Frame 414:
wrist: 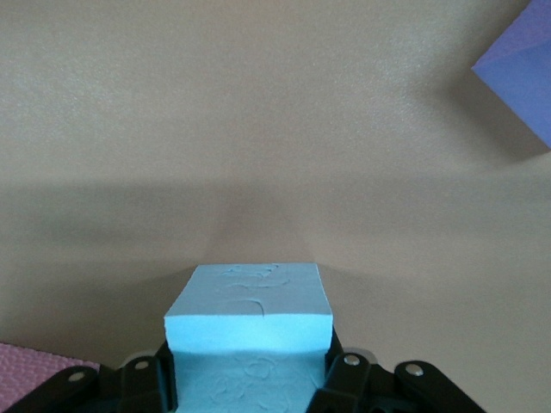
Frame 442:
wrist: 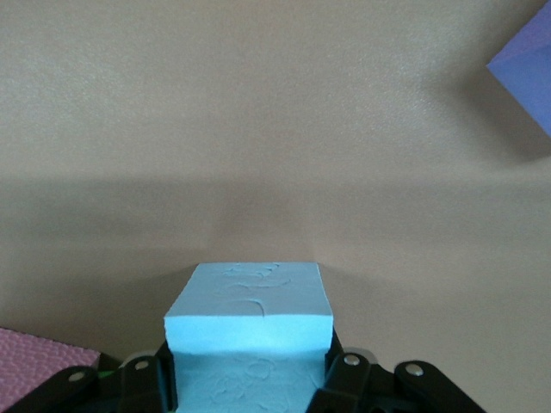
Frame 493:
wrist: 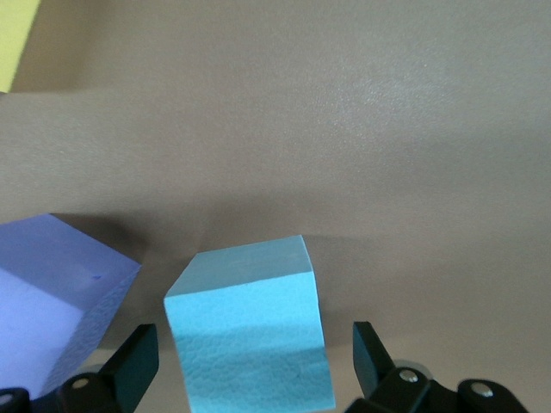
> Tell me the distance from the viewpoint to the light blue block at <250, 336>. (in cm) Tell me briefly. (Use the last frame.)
It's 12.9 centimetres away.
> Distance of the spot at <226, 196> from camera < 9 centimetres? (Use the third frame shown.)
nope
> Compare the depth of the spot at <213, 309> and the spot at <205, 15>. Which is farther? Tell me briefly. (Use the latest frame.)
It would be the spot at <205, 15>.
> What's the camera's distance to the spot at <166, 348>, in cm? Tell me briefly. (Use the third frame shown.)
19.4 centimetres or so.
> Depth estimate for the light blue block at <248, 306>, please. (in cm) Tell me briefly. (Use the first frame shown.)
Roughly 12.1 centimetres from the viewpoint.
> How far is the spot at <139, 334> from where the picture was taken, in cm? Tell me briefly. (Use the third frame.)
It's about 13.7 centimetres away.
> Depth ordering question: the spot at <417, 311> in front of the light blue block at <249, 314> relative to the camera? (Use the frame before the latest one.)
nope
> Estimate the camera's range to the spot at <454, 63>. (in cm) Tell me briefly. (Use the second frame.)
About 15.5 centimetres.
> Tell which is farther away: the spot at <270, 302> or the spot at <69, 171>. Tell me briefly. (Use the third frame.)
It would be the spot at <69, 171>.
